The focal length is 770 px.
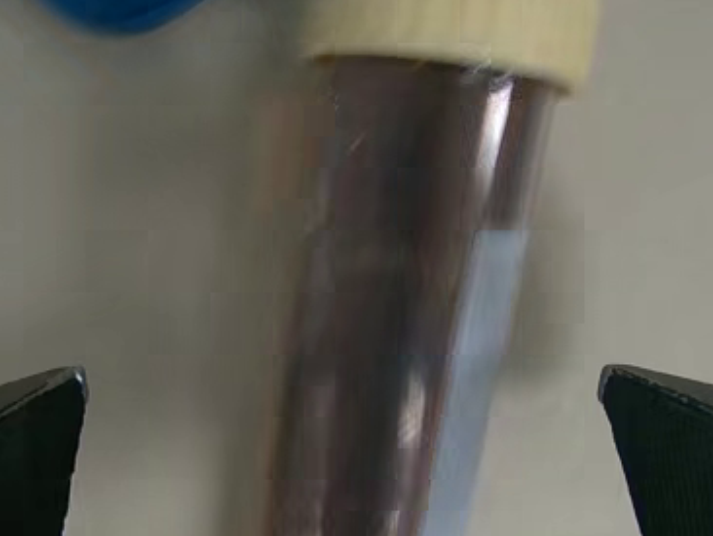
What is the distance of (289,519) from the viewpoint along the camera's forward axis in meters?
0.098

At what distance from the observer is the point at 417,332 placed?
95 millimetres

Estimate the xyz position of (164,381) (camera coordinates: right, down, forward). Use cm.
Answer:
(-3.0, 1.8, 11.8)

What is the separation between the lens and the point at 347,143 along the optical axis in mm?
95

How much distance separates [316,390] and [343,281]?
0.045ft

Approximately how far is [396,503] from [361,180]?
40mm

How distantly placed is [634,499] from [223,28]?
0.275 ft

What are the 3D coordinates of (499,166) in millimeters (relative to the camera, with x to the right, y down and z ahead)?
(16, -12, 94)

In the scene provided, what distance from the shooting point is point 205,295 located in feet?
0.384

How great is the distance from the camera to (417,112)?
0.300 feet

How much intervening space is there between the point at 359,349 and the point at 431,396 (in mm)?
11

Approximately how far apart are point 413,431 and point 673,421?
1.13 inches

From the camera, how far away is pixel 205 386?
4.69 inches

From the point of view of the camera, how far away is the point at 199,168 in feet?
0.375

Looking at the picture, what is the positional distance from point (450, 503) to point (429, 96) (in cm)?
5.1

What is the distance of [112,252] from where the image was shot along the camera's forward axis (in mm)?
115

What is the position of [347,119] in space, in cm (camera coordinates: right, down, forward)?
(-0.1, -1.8, 9.4)

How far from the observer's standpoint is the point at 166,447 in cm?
11.9
